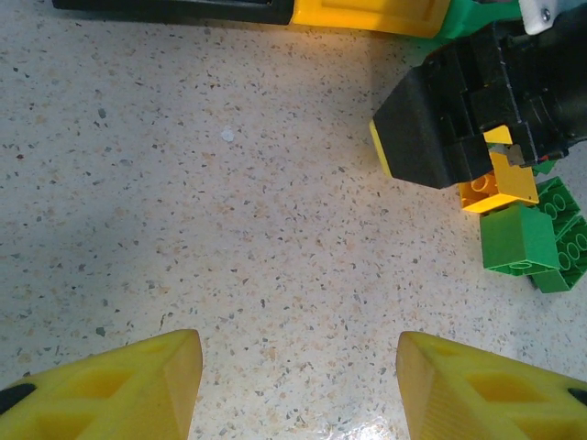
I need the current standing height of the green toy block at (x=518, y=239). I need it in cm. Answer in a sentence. It stands 3 cm high.
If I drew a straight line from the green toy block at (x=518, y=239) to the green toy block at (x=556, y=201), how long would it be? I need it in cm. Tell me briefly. 8 cm
